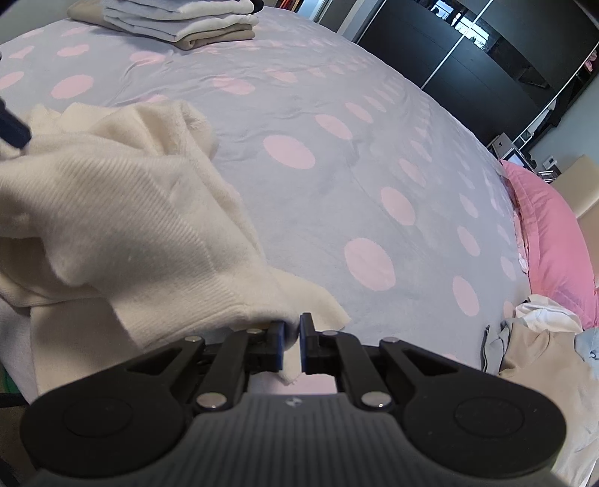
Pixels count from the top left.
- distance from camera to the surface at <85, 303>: 0.16 metres.
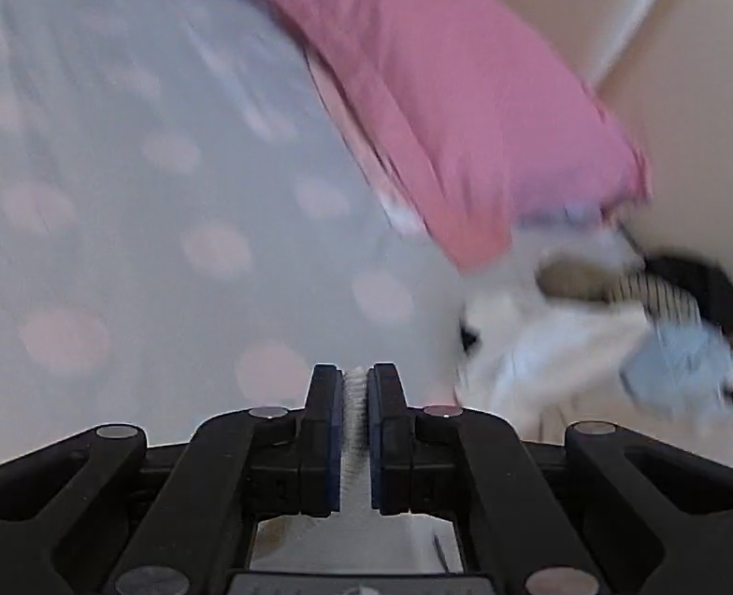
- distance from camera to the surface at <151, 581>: 0.06 metres.
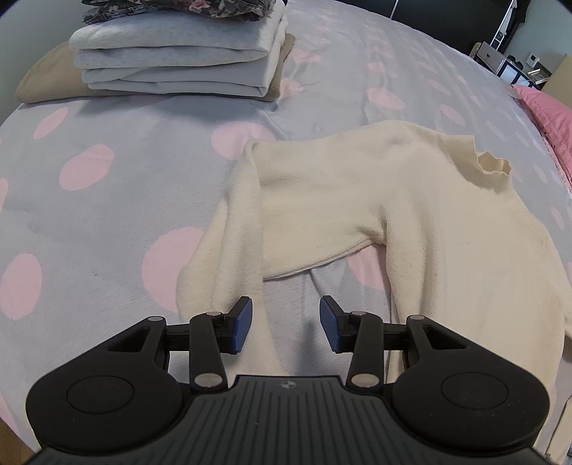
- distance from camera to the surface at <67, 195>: 0.21 metres.
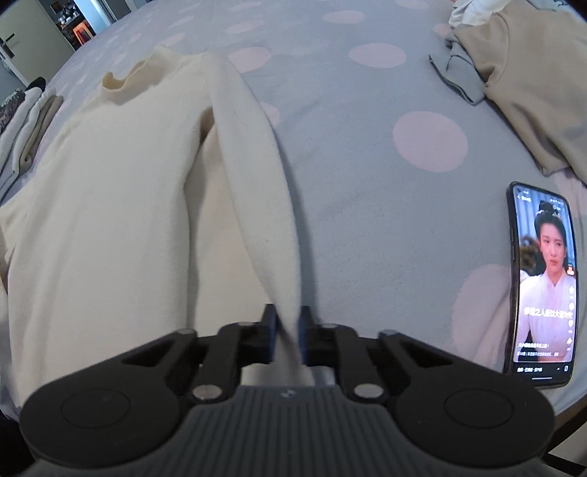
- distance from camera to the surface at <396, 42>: 0.27 metres.
